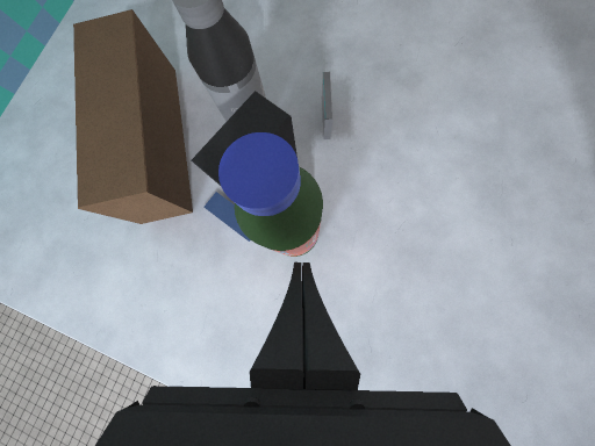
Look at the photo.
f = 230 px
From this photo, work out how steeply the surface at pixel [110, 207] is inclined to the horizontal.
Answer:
89°.
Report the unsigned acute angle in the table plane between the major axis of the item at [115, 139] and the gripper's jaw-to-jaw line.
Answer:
77°.
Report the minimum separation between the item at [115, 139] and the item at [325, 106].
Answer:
15.8 cm.
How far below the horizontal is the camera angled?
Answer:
79°.
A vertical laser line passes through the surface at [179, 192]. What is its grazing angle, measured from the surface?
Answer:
0°.
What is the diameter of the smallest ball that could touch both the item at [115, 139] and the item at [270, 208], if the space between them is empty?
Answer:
8.8 cm.
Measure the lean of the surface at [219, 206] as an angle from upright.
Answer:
90°.
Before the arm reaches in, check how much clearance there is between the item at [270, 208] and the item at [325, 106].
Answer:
8.3 cm.
